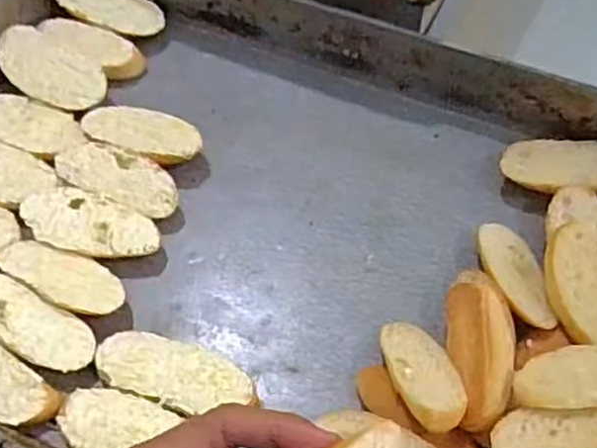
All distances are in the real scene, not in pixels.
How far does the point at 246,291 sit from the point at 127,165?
0.403 ft

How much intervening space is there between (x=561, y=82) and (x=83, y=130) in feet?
1.140

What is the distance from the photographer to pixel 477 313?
1.341ft

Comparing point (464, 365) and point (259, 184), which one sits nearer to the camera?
point (464, 365)

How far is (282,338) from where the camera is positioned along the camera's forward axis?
0.450 meters

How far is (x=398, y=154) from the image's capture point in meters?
0.525

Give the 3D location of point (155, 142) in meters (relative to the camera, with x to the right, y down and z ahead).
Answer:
(-0.101, -0.056, 0.508)

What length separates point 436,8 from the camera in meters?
0.613

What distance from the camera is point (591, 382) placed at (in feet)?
1.186

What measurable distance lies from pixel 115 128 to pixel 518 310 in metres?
0.316

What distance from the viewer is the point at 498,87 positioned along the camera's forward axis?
0.510 m

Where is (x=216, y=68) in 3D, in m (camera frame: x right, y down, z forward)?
(-0.064, -0.123, 0.574)

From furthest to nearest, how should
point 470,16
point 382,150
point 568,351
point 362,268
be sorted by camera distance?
point 470,16 → point 382,150 → point 362,268 → point 568,351

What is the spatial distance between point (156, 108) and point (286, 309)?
0.199 m

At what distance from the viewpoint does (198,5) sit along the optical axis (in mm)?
572

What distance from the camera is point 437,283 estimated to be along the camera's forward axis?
0.466 m

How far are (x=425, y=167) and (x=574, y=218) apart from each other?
0.116 metres

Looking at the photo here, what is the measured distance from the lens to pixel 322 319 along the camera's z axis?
1.498ft

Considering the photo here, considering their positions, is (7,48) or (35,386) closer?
(35,386)

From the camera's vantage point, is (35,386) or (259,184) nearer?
(35,386)

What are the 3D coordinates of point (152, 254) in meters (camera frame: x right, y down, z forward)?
(-0.097, 0.022, 0.471)

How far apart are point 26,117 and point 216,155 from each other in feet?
0.465

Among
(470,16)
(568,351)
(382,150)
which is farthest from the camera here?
(470,16)
